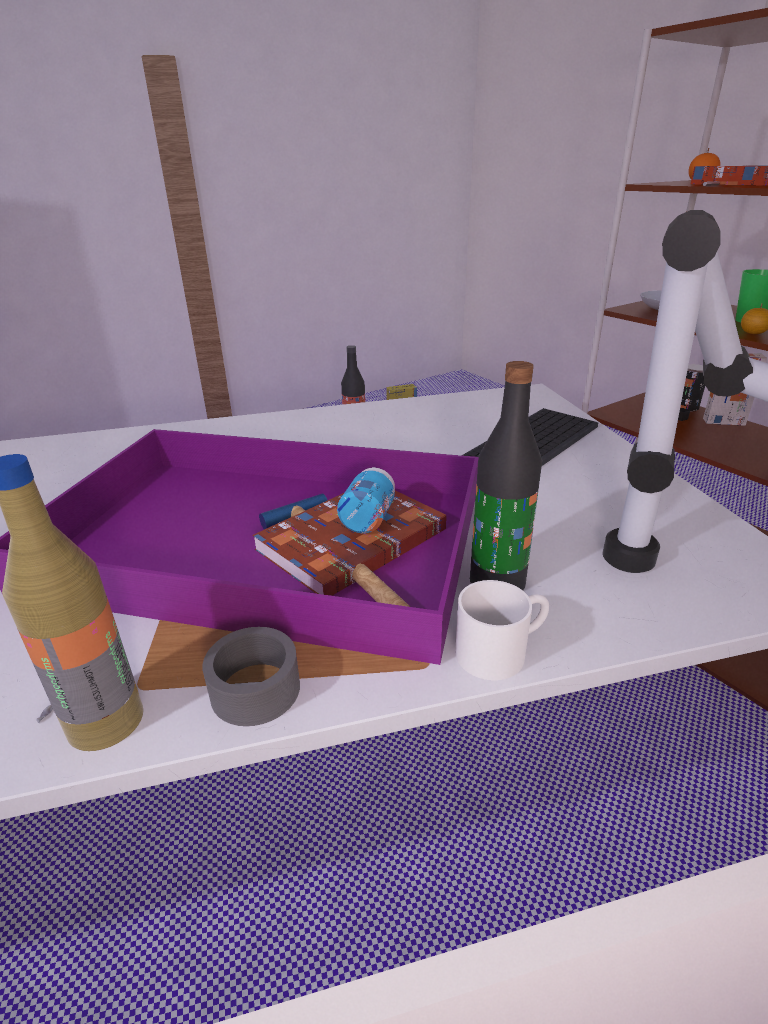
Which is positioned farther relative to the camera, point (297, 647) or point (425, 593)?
point (425, 593)

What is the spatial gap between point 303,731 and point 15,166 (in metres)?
2.59

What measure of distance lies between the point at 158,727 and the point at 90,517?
464 millimetres

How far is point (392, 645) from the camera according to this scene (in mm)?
682

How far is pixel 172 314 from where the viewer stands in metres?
2.78

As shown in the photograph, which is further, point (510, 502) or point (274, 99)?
point (274, 99)

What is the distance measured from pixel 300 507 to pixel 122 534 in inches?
11.00

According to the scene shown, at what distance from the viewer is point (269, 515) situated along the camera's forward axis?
36.13 inches

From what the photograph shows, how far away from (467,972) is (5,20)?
295.5 centimetres

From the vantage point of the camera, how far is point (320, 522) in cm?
89.6

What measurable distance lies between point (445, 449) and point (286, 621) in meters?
0.59

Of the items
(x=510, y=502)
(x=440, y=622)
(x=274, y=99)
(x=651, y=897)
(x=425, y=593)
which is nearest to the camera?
(x=651, y=897)

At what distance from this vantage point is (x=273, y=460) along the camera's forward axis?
41.91 inches

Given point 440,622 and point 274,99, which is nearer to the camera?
point 440,622

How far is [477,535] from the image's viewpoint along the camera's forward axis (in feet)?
2.48

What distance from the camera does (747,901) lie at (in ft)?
1.13

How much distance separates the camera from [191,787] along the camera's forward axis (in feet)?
4.47

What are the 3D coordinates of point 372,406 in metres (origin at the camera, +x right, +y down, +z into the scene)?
(-0.027, -0.247, 1.385)

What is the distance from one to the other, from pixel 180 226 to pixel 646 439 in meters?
2.55

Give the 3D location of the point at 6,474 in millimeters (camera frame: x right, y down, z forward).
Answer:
(-291, -29, 456)

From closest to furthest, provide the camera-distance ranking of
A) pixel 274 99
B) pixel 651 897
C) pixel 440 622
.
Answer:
1. pixel 651 897
2. pixel 440 622
3. pixel 274 99

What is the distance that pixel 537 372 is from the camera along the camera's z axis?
134.95 inches

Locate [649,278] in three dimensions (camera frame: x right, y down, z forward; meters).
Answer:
(1.214, -1.068, 2.704)
